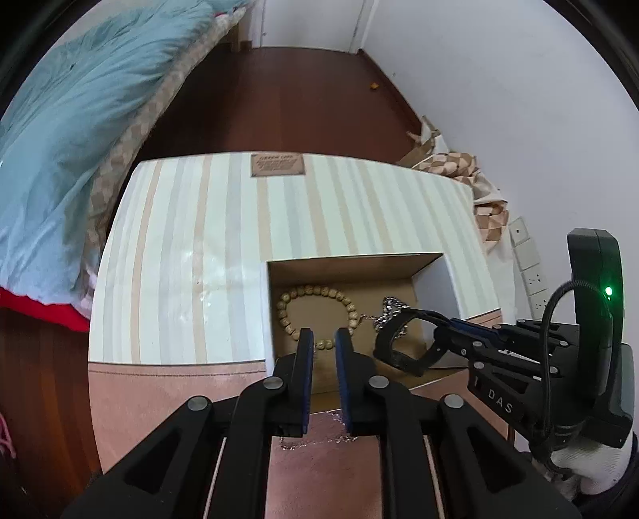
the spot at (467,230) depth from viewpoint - 34.3 cm
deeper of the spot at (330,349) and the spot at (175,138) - The spot at (175,138)
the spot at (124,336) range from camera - 20.2 cm
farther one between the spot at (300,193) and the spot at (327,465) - The spot at (300,193)
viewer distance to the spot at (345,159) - 34.5 cm
